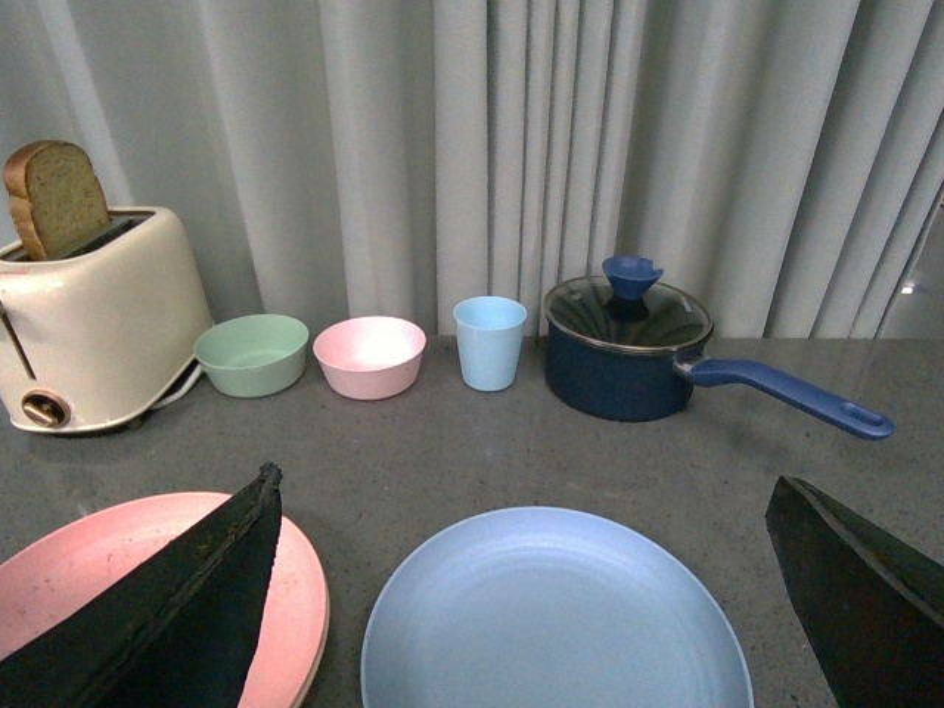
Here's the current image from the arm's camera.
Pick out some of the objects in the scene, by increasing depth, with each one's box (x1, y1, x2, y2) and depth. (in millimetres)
1. pink plate: [0, 493, 329, 708], 388 mm
2. light blue plate: [361, 507, 754, 708], 389 mm
3. cream toaster: [0, 206, 212, 434], 498 mm
4. dark blue saucepan: [544, 257, 895, 440], 532 mm
5. bread slice: [3, 140, 111, 261], 533 mm
6. light blue cup: [453, 296, 527, 392], 639 mm
7. white curtain: [0, 0, 944, 338], 644 mm
8. pink bowl: [313, 316, 426, 400], 658 mm
9. green bowl: [195, 314, 308, 398], 660 mm

